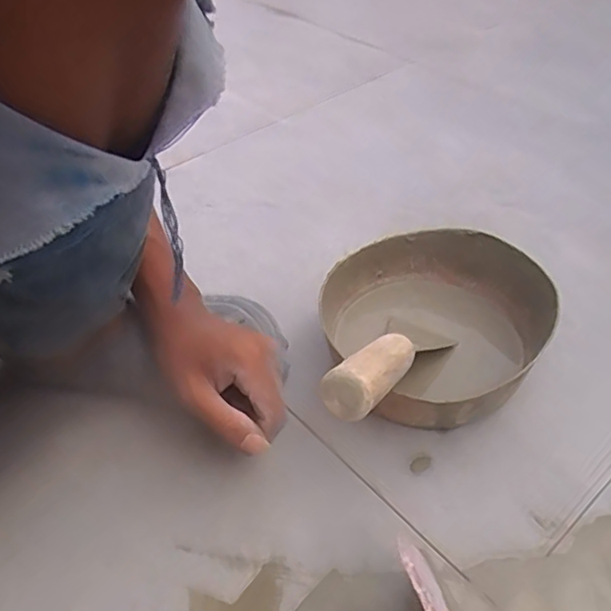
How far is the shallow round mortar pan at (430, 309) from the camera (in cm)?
50.2
